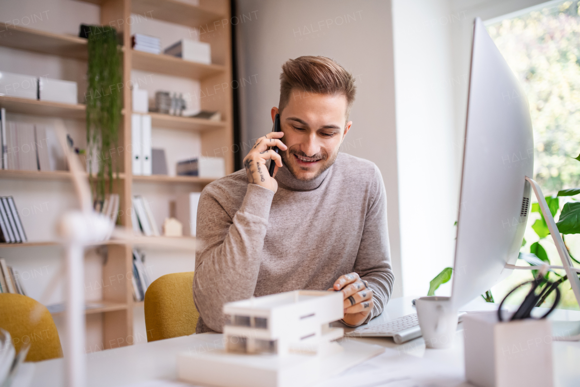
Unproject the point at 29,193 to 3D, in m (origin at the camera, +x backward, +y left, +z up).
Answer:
(-2.25, 1.46, 0.00)

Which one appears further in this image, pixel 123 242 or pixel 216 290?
pixel 216 290

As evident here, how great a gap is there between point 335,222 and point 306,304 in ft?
2.37

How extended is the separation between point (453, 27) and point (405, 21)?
368 millimetres

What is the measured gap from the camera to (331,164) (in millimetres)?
1278

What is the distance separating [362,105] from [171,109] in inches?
49.5

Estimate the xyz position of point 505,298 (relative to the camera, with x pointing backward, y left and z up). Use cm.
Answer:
(-60, -32, -16)

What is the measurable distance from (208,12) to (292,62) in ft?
5.88

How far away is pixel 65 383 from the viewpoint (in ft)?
1.15

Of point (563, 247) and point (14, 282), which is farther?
point (14, 282)

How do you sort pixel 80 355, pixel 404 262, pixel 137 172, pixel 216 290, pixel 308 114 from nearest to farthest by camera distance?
pixel 80 355 → pixel 216 290 → pixel 308 114 → pixel 404 262 → pixel 137 172

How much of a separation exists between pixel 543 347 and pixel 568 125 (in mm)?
1692

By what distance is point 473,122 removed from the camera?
55 cm

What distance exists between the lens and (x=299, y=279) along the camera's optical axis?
1.21m

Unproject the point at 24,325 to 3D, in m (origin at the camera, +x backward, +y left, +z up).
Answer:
(-0.89, 0.59, -0.30)

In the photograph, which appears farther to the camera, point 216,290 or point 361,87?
point 361,87

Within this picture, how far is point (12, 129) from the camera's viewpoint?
2047 millimetres

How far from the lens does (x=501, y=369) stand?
0.53m

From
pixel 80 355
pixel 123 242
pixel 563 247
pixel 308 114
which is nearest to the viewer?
pixel 80 355

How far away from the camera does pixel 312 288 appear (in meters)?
1.23

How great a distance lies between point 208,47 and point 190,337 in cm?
232

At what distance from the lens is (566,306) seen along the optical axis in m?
1.76

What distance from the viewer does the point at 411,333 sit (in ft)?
2.66
